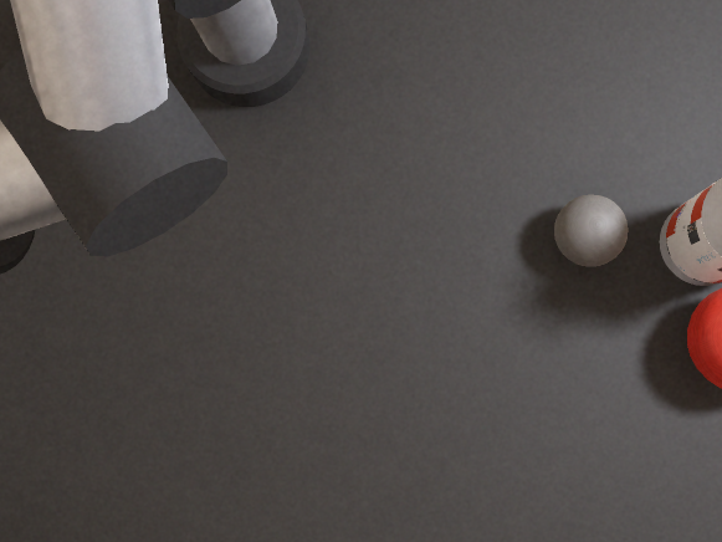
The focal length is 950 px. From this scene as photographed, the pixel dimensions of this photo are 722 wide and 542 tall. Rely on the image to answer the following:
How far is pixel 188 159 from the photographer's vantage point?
0.325 m

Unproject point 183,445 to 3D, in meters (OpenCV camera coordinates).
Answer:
(-0.108, 0.106, 0.577)

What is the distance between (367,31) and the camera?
60.5 cm

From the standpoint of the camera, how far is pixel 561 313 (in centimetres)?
57.6

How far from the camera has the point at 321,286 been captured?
1.920ft

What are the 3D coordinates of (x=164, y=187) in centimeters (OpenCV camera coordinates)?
(-6.8, -2.9, 33.0)

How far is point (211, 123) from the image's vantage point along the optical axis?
60.2 cm

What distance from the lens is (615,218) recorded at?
1.780 ft

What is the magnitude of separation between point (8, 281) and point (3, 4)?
18.1 centimetres

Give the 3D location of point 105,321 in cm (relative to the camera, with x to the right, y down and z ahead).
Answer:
(-15.9, 3.1, 58.9)

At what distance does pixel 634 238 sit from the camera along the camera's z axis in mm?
580

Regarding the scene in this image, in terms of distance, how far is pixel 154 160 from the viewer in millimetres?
320

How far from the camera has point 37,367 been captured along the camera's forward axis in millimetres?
587
